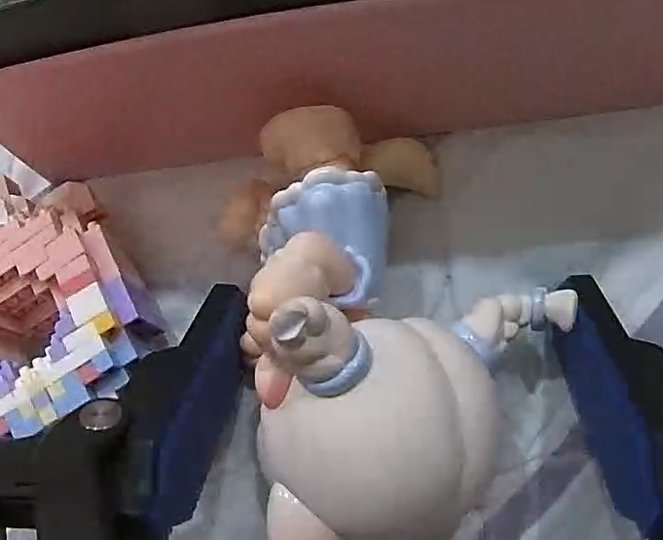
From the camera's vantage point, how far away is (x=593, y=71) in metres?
0.102

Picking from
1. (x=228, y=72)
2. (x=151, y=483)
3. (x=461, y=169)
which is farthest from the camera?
(x=461, y=169)

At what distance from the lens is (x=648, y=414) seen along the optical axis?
7.6 cm

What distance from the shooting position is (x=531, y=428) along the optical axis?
10.7cm

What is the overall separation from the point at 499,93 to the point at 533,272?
36 mm

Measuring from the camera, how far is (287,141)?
4.29 inches

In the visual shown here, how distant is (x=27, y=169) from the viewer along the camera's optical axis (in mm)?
141

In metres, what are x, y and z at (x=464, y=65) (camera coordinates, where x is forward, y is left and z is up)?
(0.100, -0.023, 0.036)

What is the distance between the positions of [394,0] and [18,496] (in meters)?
0.091

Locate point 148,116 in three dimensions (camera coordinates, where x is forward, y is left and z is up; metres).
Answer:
(0.110, 0.036, 0.028)

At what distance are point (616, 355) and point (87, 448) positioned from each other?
0.262 feet

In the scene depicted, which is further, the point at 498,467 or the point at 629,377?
the point at 498,467

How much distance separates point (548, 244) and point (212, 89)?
72mm

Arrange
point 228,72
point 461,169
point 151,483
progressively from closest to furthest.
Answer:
1. point 151,483
2. point 228,72
3. point 461,169

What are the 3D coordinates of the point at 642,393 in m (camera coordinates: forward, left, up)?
(0.080, -0.045, -0.020)

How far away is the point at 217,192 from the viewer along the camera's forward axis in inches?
5.12

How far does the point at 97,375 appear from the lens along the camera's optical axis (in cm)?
10.2

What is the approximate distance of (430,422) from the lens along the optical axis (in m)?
0.085

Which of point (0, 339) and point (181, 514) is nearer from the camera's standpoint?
point (181, 514)

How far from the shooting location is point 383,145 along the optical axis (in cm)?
11.9

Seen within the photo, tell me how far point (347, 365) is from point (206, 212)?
0.060m

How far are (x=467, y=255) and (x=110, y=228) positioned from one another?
0.080 m
